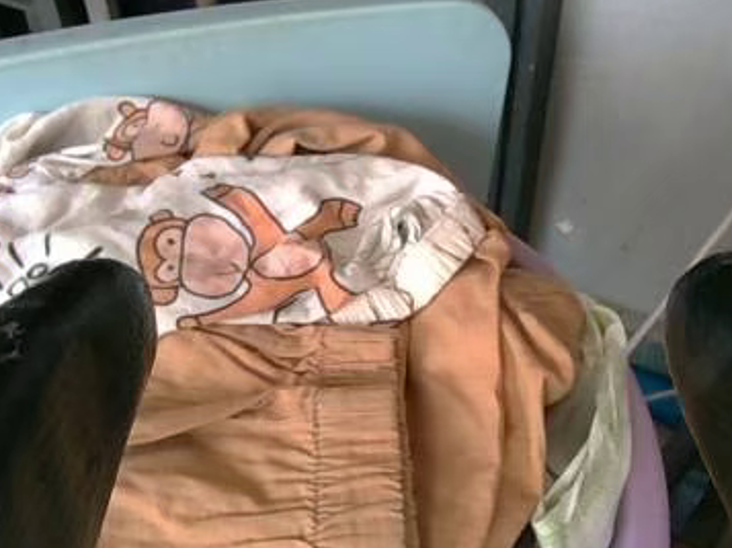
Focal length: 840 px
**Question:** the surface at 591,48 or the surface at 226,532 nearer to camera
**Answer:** the surface at 226,532

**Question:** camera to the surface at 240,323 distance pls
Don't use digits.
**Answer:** thirty-one centimetres

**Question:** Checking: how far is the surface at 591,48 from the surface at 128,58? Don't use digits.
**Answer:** fifty-four centimetres

